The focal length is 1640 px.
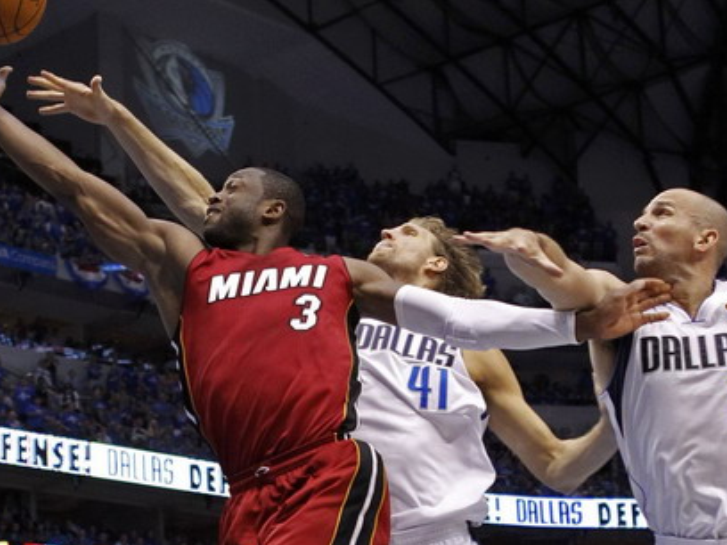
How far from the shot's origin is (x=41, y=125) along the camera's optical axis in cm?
3164

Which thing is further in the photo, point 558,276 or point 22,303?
point 22,303

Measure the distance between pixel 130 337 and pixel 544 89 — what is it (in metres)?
10.1

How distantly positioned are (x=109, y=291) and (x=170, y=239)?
25.9m

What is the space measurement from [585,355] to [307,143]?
7451mm

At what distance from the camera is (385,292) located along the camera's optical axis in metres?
4.34

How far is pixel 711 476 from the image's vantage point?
4789 mm

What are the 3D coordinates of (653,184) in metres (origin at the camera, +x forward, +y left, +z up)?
(36.61, -6.42, 1.95)

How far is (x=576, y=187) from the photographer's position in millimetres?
36901

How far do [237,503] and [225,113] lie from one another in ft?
97.3

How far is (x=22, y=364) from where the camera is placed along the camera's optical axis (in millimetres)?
27713

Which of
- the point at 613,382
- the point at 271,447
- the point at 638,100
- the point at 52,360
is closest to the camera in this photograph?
the point at 271,447

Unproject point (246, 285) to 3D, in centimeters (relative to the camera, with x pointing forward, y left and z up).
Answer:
(436, 31, -4)

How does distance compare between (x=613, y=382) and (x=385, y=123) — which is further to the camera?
(x=385, y=123)

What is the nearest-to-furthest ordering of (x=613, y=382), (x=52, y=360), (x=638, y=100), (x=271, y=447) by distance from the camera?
(x=271, y=447)
(x=613, y=382)
(x=52, y=360)
(x=638, y=100)

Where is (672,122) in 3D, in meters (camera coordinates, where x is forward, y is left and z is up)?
(34.97, -6.54, 3.19)

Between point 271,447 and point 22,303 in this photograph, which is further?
point 22,303

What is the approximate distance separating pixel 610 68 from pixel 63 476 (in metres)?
14.3

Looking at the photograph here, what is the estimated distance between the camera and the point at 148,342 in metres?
33.4

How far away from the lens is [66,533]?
26171mm

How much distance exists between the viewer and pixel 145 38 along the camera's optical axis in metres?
32.0

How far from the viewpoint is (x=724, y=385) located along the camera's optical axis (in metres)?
4.84

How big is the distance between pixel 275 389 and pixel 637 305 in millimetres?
941
